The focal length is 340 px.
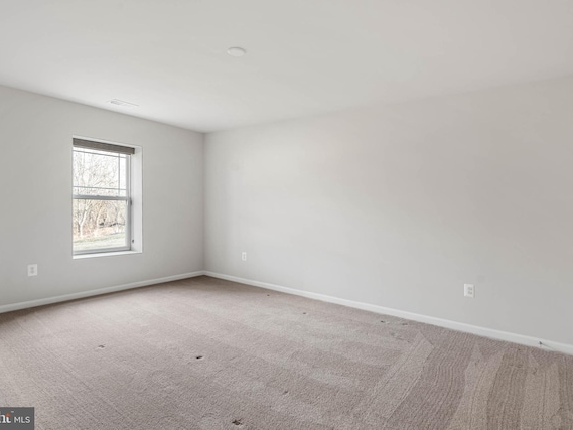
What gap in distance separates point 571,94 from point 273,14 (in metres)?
2.59

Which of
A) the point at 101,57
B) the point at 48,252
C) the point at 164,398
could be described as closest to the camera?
the point at 164,398

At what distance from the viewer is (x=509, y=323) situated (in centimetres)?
311

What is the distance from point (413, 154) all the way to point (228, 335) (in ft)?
8.57

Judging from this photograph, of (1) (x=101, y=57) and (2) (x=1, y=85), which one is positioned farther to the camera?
(2) (x=1, y=85)

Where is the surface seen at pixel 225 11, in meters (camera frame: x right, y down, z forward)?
(-0.37, -1.23, 2.06)

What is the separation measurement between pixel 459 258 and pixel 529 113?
1443 millimetres

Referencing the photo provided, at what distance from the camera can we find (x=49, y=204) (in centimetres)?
386

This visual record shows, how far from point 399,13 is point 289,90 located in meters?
1.51

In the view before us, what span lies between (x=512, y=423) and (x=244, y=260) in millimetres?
3763

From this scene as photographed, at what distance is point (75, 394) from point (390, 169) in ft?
11.1

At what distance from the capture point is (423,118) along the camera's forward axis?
3.55m

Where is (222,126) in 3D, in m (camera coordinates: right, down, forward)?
(-0.95, -1.31, 5.04)

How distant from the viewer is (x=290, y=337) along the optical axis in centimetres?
306

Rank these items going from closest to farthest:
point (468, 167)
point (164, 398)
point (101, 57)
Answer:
point (164, 398), point (101, 57), point (468, 167)

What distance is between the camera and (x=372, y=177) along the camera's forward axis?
12.8ft

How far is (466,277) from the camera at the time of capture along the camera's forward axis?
3325 mm

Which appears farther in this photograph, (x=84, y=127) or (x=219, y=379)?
(x=84, y=127)

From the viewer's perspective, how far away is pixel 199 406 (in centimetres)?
201

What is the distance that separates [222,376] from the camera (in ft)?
7.75

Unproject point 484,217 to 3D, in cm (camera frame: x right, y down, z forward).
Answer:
(188, 2, 322)

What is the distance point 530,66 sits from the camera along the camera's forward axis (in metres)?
2.72

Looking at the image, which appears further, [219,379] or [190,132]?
[190,132]
